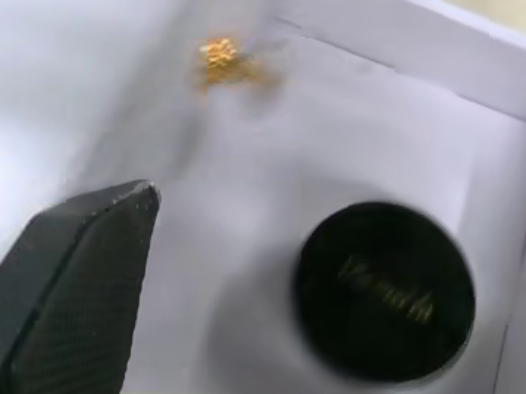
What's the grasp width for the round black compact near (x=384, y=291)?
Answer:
0.048 m
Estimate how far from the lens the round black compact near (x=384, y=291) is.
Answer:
0.150 m
